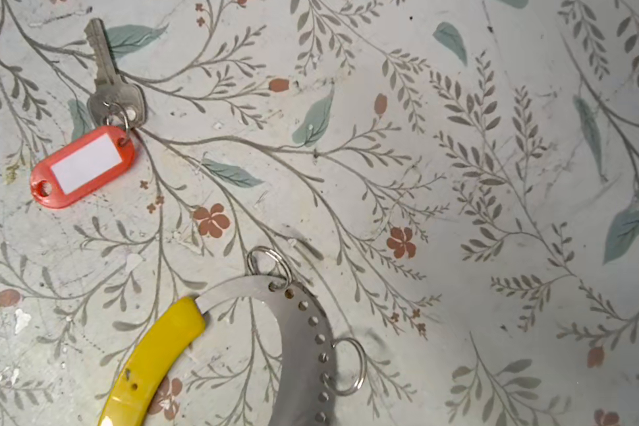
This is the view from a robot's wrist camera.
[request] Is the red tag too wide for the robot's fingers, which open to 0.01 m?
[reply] Yep
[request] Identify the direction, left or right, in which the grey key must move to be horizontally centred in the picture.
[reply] Right
